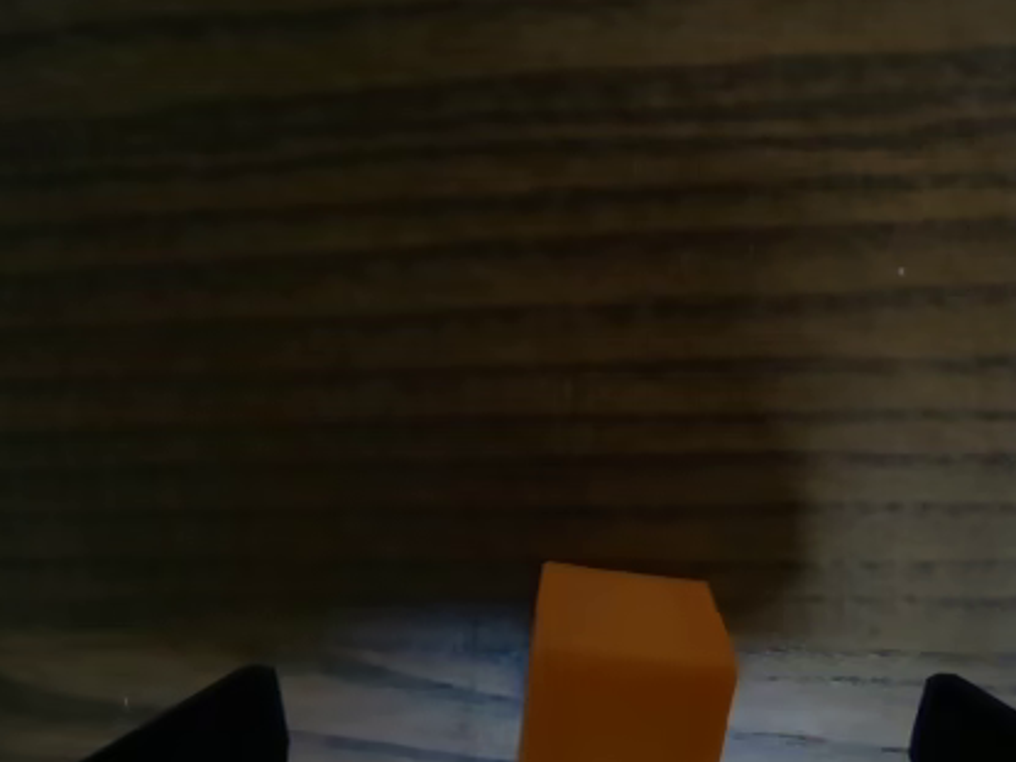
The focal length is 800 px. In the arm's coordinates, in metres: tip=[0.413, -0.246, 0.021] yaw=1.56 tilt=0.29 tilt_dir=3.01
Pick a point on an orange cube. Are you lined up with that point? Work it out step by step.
Orange cube: pixel (620, 697)
Spot straight below the gripper: (593, 716)
Error right in the picture ≈ 0.003 m
Error up in the picture ≈ 0.003 m
Picture right, in the arm's axes = (cos(yaw), sin(yaw)) = (cos(1.56), sin(1.56)) = (0.011, 1.000)
Picture up, in the arm's axes = (-sin(yaw), cos(yaw)) = (-1.000, 0.011)
Move = error right · picture right + error up · picture up = 0.003 · (0.011, 1.000) + 0.003 · (-1.000, 0.011) = (-0.003, 0.003) m
New position = tip + move = (0.413, -0.246) + (-0.003, 0.003) = (0.410, -0.243) m
Distance to move = √((-0.003)² + 0.003²) = 0.004 m
Lined up (within 0.02 m)? 0.004 < 0.02, so yes
